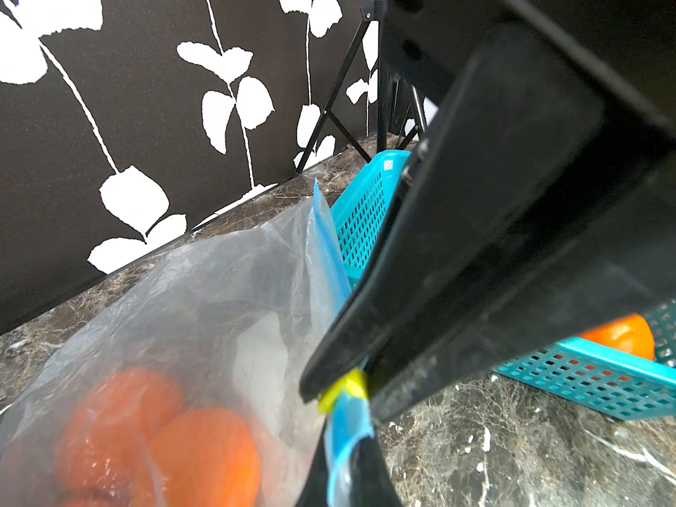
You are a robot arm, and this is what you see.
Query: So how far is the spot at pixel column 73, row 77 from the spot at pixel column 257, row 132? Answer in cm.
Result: approx 25.8cm
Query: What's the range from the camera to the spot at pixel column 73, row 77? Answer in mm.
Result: The depth is 319mm.
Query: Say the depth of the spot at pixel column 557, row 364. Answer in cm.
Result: Around 23.3cm.
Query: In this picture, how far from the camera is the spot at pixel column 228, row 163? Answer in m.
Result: 0.509m or so.
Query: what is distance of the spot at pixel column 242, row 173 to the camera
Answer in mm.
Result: Roughly 539mm from the viewpoint.
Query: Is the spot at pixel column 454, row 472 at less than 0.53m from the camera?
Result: Yes.
